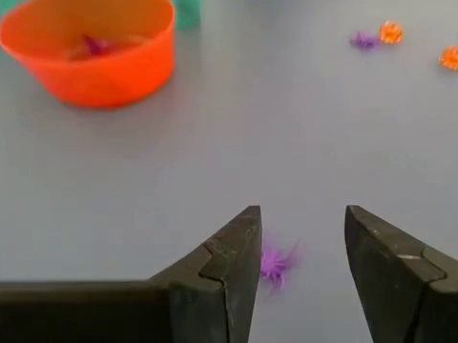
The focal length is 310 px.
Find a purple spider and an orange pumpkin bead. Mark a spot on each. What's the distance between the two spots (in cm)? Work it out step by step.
Purple spider: pixel (277, 263), depth: about 16.4 cm
Orange pumpkin bead: pixel (454, 56), depth: about 28.7 cm
Offset across the image: about 22.9 cm
Depth offset = 28.7 - 16.4 = 12.3 cm
Total distance = sqrt(offset across the image^2 + depth offset^2) = sqrt(22.9^2 + 12.3^2) = 26.0 cm
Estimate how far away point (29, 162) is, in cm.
20.0
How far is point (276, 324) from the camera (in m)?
0.15
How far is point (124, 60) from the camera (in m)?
0.20
